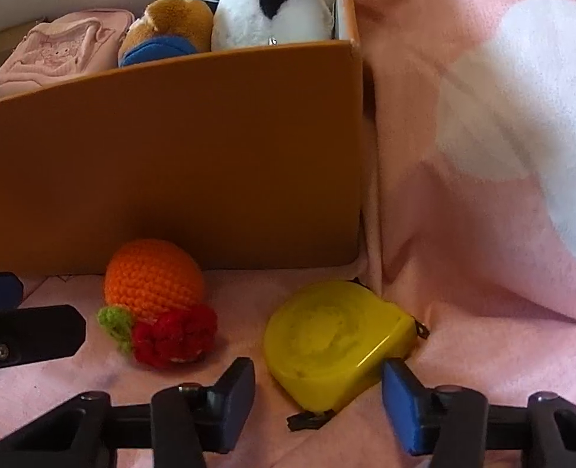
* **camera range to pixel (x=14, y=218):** 175 millimeters
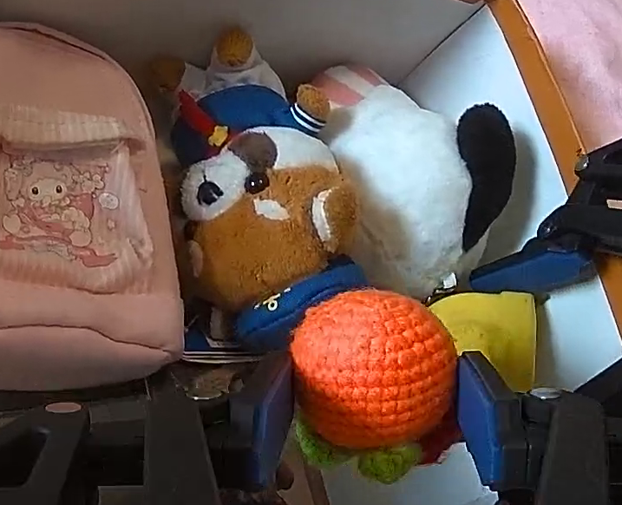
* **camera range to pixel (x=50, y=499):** 71 millimeters
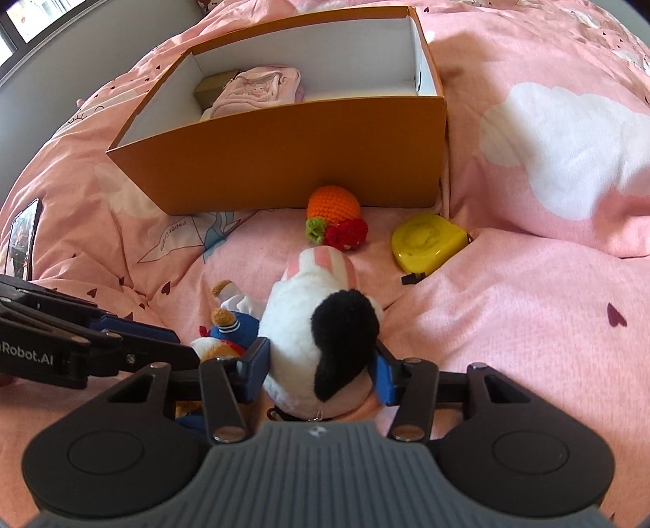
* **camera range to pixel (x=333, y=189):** 234 millimeters
